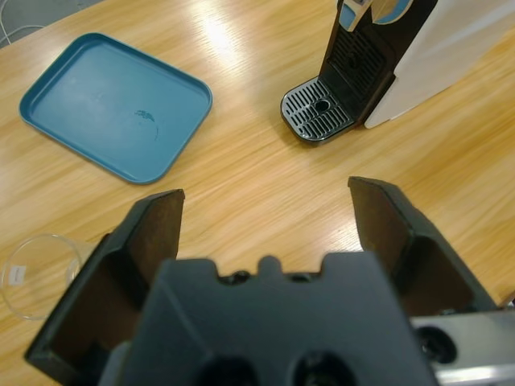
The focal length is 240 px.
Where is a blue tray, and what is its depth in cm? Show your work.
Location: (124, 108)
Opposite edges: (86, 157), (144, 54)
Apparent span = √((144 − 86)² + (157 − 54)²) = 118 px
Actual span ≈ 17.2 cm
Distance from the camera = focal length × actual span ÷ apparent span = 240 × 17.2 ÷ 118 = 35.0 cm
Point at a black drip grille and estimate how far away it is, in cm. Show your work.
Location: (311, 112)
Opposite edges: (295, 88), (330, 135)
Apparent span = √((330 − 295)² + (135 − 88)²) = 59 px
Actual span ≈ 8.0 cm
Distance from the camera = focal length × actual span ÷ apparent span = 240 × 8.0 ÷ 59 = 32.5 cm
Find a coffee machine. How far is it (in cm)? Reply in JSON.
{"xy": [396, 52], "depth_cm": 20.8}
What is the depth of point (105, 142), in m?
0.32
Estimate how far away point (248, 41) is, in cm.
36.4
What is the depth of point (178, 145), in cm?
31.9
